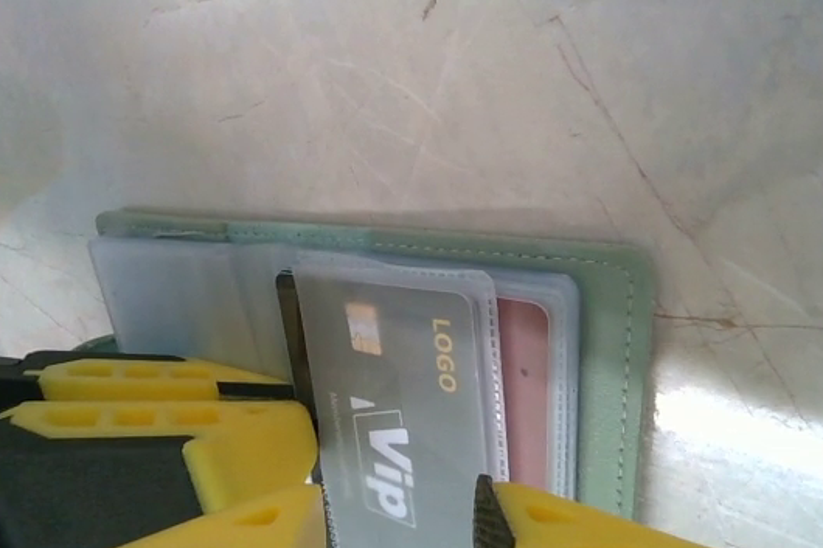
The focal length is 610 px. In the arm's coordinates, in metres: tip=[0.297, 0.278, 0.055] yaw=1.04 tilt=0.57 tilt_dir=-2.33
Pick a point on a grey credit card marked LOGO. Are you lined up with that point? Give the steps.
Grey credit card marked LOGO: pixel (384, 438)
Spot straight below the gripper: (489, 417)
Offset right in the picture ≈ -0.025 m
Offset up in the picture ≈ -0.013 m
Picture right, in the arm's axes = (cos(yaw), sin(yaw)) = (cos(1.04), sin(1.04)) = (0.506, 0.862)
Picture up, in the arm's axes = (-sin(yaw), cos(yaw)) = (-0.862, 0.506)
Move = offset right · picture right + offset up · picture up = -0.025 · (0.506, 0.862) + (-0.013) · (-0.862, 0.506) = (-0.001, -0.028) m
Target = tip + move = (0.297, 0.278) + (-0.001, -0.028) = (0.296, 0.250) m
Length of the move = √((-0.001)² + (-0.028)²) = 0.028 m
Lined up (within 0.02 m)? 0.028 ≥ 0.02, so no
